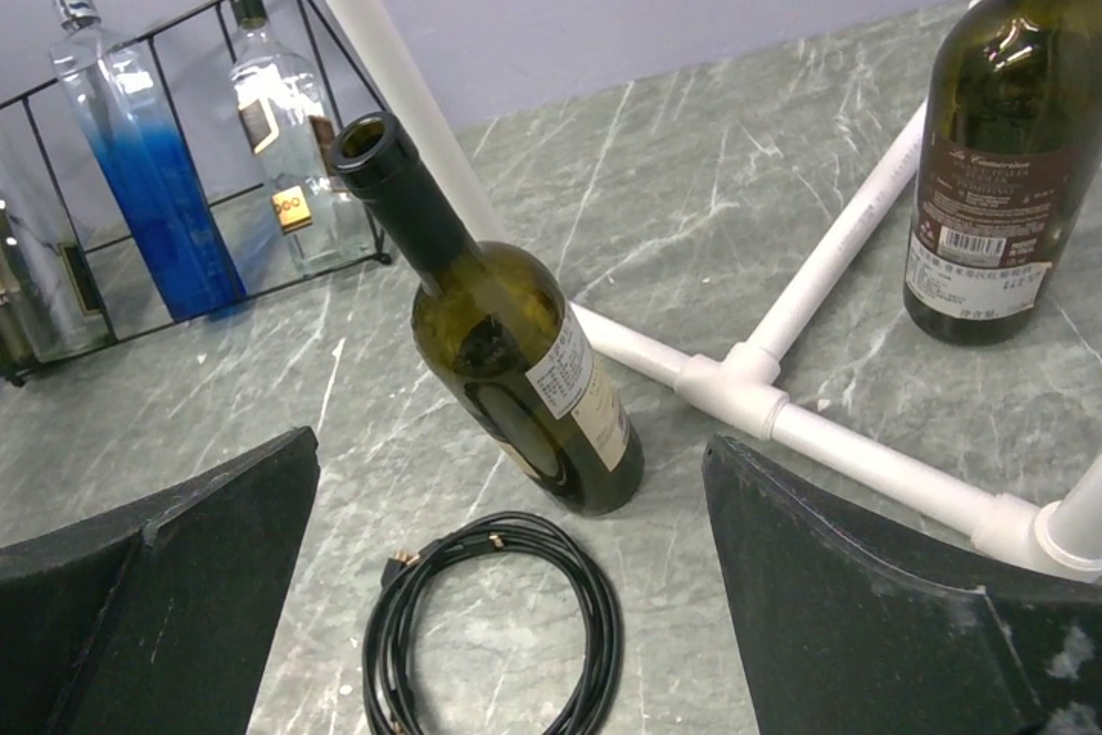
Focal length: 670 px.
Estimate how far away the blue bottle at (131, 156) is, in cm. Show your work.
Actual size ~ 7.9 cm
Edge pixels: (103, 170), (180, 135)
Size in pixels = sqrt((180 - 103)**2 + (170 - 135)**2) = 85 px
Depth = focal length * actual size / size in pixels = 670 * 7.9 / 85 = 62.3 cm
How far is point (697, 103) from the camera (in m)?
0.62
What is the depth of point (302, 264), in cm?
63.9
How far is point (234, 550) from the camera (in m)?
0.11
